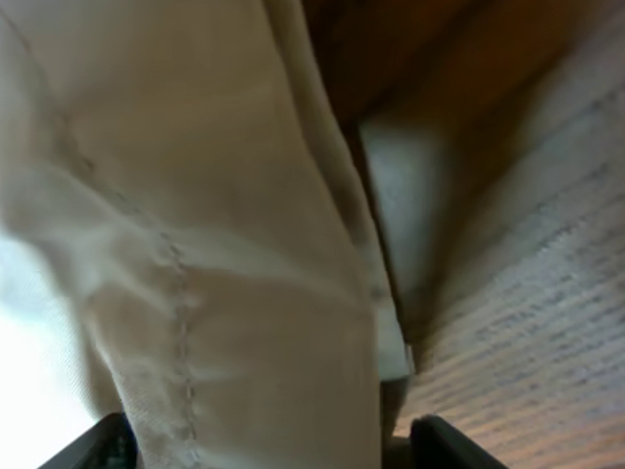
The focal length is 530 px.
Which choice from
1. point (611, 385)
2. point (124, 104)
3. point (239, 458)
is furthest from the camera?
point (611, 385)

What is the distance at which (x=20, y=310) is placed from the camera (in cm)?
8.4

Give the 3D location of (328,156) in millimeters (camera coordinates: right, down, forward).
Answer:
(2, -9, 65)

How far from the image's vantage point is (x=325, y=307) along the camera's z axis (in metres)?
0.07

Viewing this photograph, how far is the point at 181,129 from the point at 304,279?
0.086 feet

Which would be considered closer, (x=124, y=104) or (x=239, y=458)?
(x=124, y=104)

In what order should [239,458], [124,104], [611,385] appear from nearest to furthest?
[124,104] < [239,458] < [611,385]

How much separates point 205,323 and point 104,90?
3.4 cm

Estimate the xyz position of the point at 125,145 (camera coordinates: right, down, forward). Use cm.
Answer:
(-2.3, -1.1, 6.3)

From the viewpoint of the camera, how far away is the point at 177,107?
6.0 centimetres

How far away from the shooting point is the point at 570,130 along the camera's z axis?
6.4cm

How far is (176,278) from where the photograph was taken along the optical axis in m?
0.07

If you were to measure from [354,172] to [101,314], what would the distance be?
45 mm

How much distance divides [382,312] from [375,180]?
0.084ft

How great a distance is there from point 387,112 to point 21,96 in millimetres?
43

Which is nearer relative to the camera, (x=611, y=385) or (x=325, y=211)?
(x=325, y=211)

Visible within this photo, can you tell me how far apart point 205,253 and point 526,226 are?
4.4 centimetres

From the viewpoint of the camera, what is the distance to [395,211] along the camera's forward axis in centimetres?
7.3

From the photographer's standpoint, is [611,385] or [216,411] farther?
[611,385]

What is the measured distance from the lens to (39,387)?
0.318 feet

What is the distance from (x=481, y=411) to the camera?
108mm

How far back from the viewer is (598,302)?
85 mm

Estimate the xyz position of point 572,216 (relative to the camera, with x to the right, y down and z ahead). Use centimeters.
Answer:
(3.5, -0.2, 7.3)
